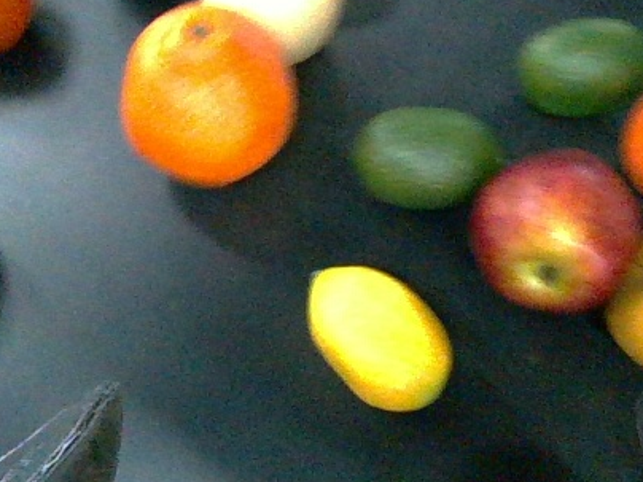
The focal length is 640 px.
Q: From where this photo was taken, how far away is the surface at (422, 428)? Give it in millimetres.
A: The surface at (422, 428) sits about 295 mm away.
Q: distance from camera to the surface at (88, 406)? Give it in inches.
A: Roughly 3.5 in.
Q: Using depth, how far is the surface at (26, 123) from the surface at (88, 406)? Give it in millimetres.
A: Somewhere around 345 mm.
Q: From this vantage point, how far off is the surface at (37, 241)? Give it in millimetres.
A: 345 mm.
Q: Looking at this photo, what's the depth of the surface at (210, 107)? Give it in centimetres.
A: Depth: 30.1 cm.
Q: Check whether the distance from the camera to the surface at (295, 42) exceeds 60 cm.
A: no
